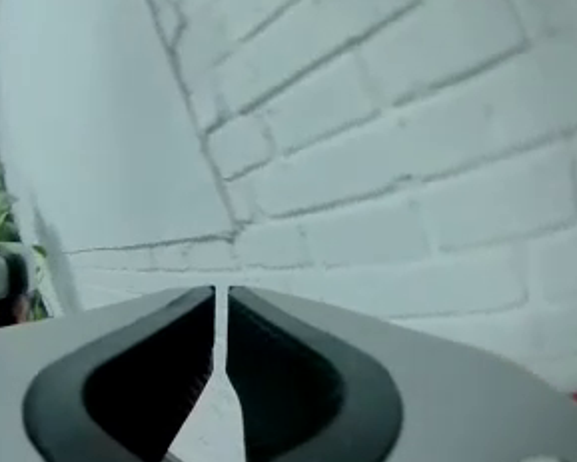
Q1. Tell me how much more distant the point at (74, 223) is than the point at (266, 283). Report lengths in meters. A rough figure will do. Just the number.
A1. 0.40

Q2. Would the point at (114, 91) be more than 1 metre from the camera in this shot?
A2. no

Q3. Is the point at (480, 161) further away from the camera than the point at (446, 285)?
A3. no

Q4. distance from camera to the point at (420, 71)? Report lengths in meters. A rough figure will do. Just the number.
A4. 0.20

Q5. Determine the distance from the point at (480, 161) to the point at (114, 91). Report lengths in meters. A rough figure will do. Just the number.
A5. 0.54

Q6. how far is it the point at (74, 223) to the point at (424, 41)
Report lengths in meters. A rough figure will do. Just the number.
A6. 0.96

